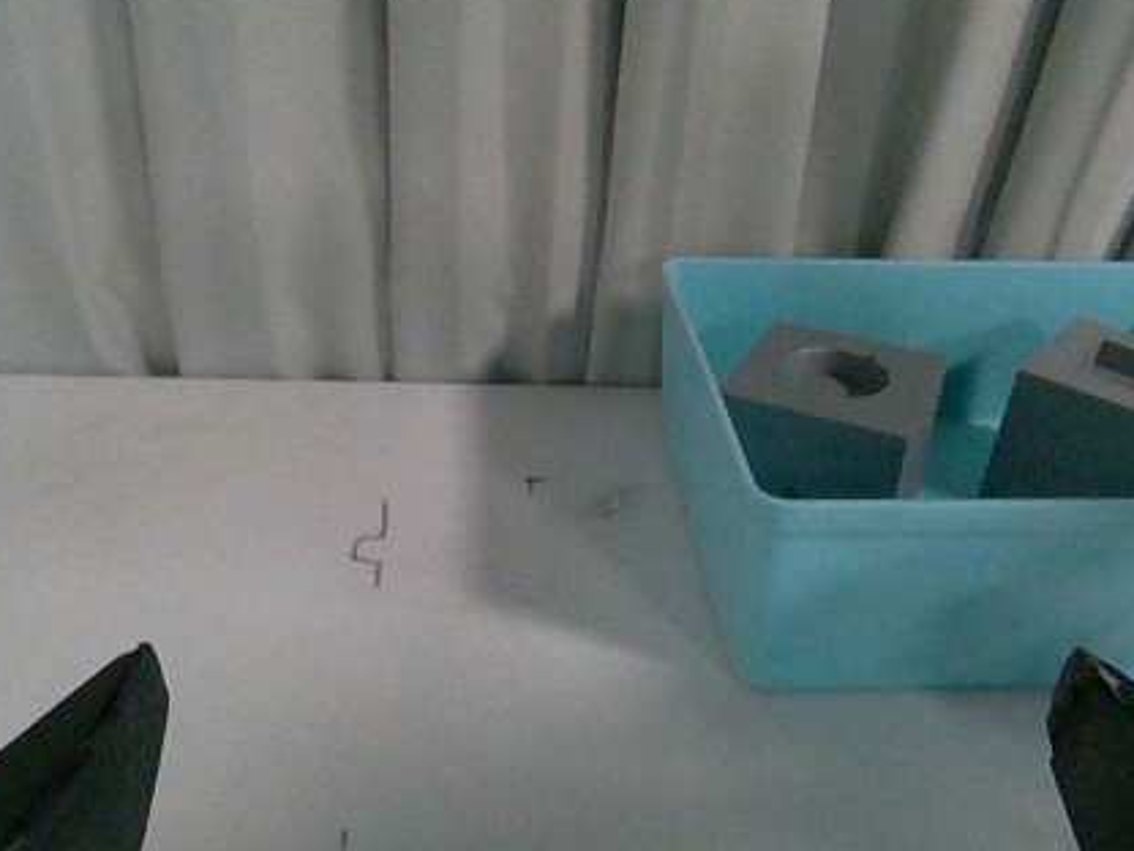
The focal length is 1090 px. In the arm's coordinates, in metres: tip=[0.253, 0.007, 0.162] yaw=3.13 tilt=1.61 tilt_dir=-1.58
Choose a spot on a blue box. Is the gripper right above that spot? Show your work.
Blue box: at (944, 587)
Going straight down, the gripper lands: below the image
Offset right in the image: about 0.175 m
Offset up in the image: about 0.265 m
Image right, in the arm's axes = (cos(yaw), sin(yaw)) = (cos(3.13), sin(3.13)) = (-1.000, 0.012)
Image up, in the arm's axes = (-sin(yaw), cos(yaw)) = (-0.012, -1.000)
Move = offset right * image right + offset up * image up = 0.175 * (-1.000, 0.012) + 0.265 * (-0.012, -1.000) = (-0.178, -0.263) m
New position = tip + move = (0.253, 0.007) + (-0.178, -0.263) = (0.075, -0.256) m
Length of the move = sqrt((-0.178)^2 + (-0.263)^2) = 0.318 m
Lined up (within 0.02 m)? 0.318 >= 0.02, so no
